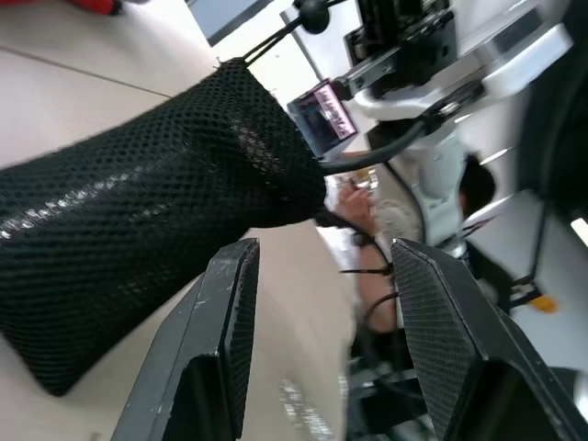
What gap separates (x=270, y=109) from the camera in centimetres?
11.7

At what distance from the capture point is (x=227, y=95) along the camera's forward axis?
0.385 feet

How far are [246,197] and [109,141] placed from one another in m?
0.05

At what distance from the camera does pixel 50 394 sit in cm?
11.1

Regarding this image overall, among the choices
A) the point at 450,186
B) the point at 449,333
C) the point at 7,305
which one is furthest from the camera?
the point at 450,186

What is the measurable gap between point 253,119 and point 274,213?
31mm

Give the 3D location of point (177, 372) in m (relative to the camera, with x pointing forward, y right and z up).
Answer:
(0.059, -0.019, -0.025)

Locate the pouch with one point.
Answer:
[139,216]

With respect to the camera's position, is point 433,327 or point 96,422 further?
point 96,422

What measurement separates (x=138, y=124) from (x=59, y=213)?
36 millimetres

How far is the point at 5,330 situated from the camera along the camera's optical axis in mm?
99

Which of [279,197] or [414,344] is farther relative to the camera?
[279,197]

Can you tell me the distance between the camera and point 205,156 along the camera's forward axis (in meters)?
0.11

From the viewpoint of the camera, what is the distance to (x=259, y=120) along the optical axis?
11.4 cm

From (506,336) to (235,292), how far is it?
0.05 m

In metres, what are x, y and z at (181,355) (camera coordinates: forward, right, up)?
(0.061, -0.019, -0.023)

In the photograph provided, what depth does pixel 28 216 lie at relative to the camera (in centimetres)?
9.6

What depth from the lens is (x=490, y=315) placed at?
6.5 cm
